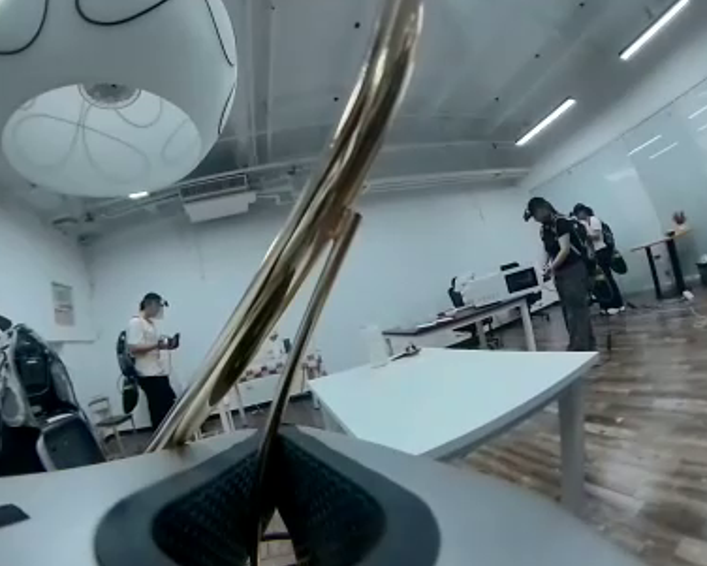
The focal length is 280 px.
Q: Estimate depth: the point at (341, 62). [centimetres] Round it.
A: 267
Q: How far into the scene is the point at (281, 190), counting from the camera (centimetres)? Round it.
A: 345
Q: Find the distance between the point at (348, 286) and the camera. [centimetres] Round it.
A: 407
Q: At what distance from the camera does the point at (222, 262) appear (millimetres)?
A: 3572
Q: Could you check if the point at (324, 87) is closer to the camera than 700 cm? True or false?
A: true
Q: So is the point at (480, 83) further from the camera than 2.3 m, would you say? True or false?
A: true
